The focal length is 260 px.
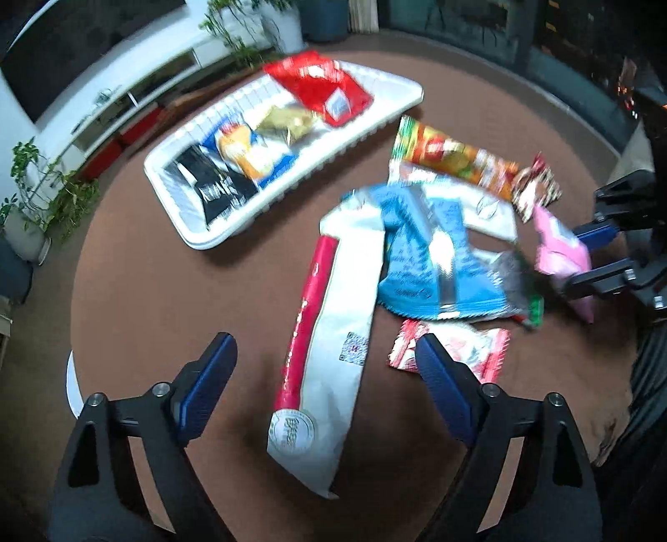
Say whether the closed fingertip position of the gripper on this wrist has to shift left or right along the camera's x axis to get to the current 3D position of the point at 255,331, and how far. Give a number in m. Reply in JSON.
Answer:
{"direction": "left", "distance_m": 0.043}

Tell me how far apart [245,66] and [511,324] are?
1800 mm

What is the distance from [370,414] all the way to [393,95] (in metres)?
0.279

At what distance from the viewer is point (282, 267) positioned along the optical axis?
16.5cm

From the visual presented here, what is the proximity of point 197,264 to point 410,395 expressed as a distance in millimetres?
167

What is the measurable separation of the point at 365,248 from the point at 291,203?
0.268 ft

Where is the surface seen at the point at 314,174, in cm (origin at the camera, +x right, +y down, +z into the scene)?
(-0.9, -7.5, 19.7)

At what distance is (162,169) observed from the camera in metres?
0.207

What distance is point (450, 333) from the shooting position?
0.394 feet

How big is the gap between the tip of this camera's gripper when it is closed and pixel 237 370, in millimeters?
60

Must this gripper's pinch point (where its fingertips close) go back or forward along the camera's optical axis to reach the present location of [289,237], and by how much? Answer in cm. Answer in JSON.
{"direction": "forward", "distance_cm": 4.3}

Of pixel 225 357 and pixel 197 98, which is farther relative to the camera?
pixel 197 98

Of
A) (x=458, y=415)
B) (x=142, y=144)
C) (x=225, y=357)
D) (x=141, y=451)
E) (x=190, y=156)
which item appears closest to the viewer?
(x=458, y=415)

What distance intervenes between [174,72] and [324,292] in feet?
5.970

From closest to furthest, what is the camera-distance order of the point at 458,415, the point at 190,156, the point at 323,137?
the point at 458,415
the point at 190,156
the point at 323,137

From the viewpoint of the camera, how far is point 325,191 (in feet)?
0.616

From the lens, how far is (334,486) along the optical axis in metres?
0.103

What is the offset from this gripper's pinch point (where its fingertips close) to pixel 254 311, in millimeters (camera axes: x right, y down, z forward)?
(-44, -8, 24)

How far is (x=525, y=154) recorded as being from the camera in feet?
0.618

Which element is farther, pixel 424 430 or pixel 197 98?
pixel 197 98

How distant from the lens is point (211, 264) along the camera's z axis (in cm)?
17.3

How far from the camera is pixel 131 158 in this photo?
275 millimetres

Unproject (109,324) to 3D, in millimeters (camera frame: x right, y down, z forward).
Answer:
(-190, 50, 162)

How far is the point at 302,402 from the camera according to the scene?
97 millimetres

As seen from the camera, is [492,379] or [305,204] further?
[305,204]

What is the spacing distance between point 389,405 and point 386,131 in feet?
0.735

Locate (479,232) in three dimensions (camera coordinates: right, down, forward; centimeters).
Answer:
(10.8, -2.4, 15.7)
